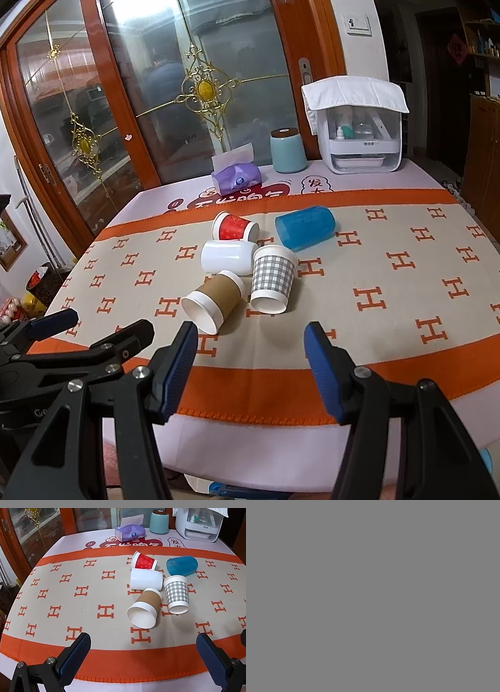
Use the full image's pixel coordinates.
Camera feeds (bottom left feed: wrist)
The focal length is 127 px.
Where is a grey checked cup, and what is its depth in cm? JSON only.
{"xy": [176, 593], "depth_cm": 30.9}
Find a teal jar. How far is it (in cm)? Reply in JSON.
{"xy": [159, 521], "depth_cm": 60.0}
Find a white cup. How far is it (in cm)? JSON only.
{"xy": [146, 582], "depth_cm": 35.2}
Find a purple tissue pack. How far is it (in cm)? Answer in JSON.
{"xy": [129, 532], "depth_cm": 56.4}
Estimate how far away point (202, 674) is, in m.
0.23
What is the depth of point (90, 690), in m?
0.21
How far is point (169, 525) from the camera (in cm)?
72.5
